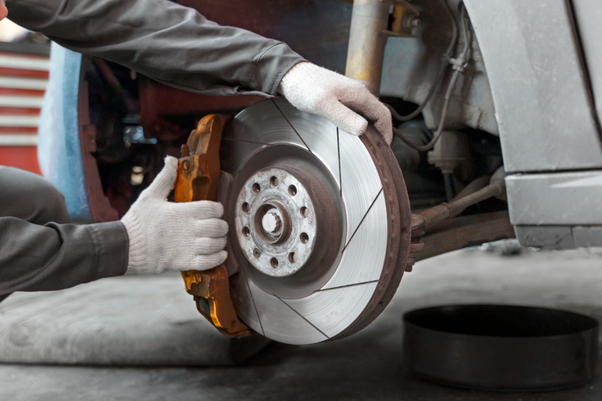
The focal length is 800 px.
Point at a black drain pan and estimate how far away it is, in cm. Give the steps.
Position in the image: (500, 346)
Edge pixels: (403, 341), (596, 352)
Span in pixels = √((596 - 403)² + (352 - 341)²) = 193 px
Actual span ≈ 31.4 cm
Depth = focal length · actual span / span in pixels = 800 · 31.4 / 193 = 130.2 cm
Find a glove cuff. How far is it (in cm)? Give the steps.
Position in the image: (135, 243)
Edge pixels: (130, 210), (138, 271)
Span in pixels = √((138 - 130)² + (271 - 210)²) = 62 px
Actual span ≈ 8.7 cm
Depth = focal length · actual span / span in pixels = 800 · 8.7 / 62 = 112.3 cm
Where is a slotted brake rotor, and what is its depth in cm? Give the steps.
Position in the image: (312, 223)
Edge pixels: (283, 98), (333, 337)
Span in pixels = √((333 - 283)² + (337 - 98)²) = 244 px
Actual span ≈ 33.7 cm
Depth = focal length · actual span / span in pixels = 800 · 33.7 / 244 = 110.5 cm
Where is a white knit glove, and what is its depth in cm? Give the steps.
Position in the image: (172, 229)
Edge pixels: (130, 207), (224, 256)
Span in pixels = √((224 - 130)² + (256 - 207)²) = 106 px
Actual span ≈ 15.1 cm
Depth = focal length · actual span / span in pixels = 800 · 15.1 / 106 = 114.0 cm
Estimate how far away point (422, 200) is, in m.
1.564
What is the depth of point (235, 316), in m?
1.178
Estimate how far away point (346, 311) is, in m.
1.074
